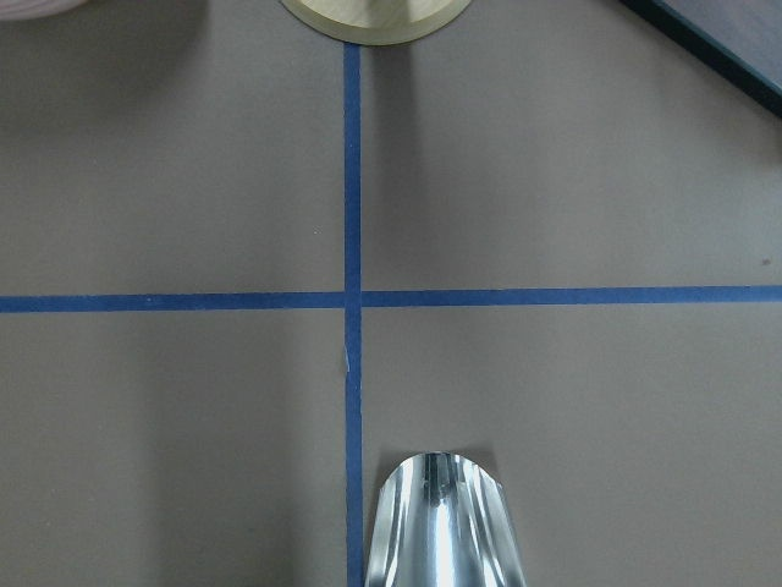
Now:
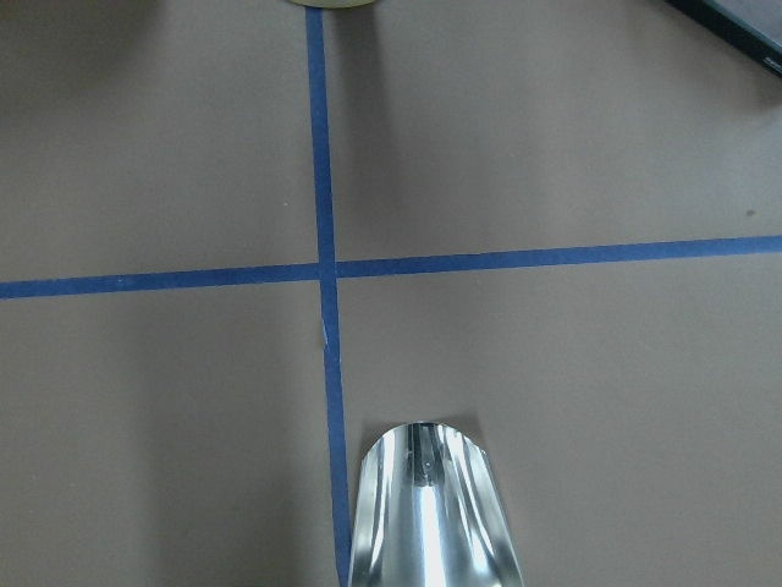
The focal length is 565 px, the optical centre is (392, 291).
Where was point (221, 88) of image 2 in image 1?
[258, 117]
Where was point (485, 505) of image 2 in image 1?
[498, 537]
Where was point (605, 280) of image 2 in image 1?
[623, 321]
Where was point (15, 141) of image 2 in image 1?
[52, 158]
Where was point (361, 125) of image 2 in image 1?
[392, 159]
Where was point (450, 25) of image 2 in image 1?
[483, 66]
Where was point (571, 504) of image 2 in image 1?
[580, 539]
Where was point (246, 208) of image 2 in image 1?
[276, 235]
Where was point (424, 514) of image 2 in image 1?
[438, 543]
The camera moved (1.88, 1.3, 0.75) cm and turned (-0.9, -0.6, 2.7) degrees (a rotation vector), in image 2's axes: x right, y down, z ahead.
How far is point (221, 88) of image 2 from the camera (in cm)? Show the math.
Match in image 1: (258, 117)
Lens distortion: small
Corrected for the turn = (258, 117) rotated by (0.9, 0.6, -2.7) degrees = (255, 114)
Shift in x = 255 - 221 = 34 px
Pixels from centre = 255 - 392 = -137 px
Depth = (focal length × move right - pixels from centre × move ahead) / shift = (565 × 1.88 - (-137) × 0.75) / 34 = (1062.2 - (-102.75)) / 34 = 1164.95 / 34 = 34.3 cm
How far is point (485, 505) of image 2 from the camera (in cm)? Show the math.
Match in image 1: (498, 537)
Lens distortion: small
Corrected for the turn = (498, 537) rotated by (0.9, 0.6, -2.7) degrees = (515, 522)
Shift in x = 515 - 485 = 30 px
Pixels from centre = 515 - 392 = 123 px
Depth = (focal length × move right - pixels from centre × move ahead) / shift = (565 × 1.88 - 123 × 0.75) / 30 = (1062.2 - 92.25) / 30 = 969.95 / 30 = 32.3 cm
